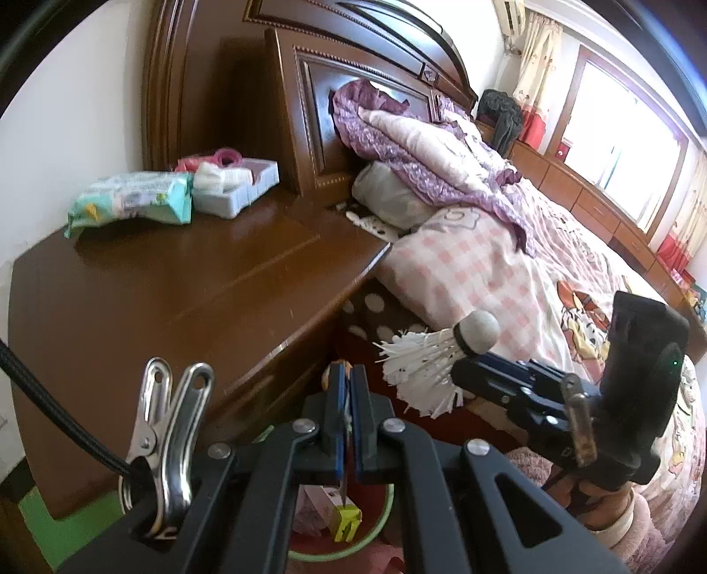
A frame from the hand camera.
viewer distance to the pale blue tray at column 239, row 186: 301 mm
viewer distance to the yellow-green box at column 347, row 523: 330 mm
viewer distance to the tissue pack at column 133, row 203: 219 mm
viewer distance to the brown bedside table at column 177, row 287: 217 mm
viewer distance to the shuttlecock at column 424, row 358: 171 mm
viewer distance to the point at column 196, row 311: 204 mm
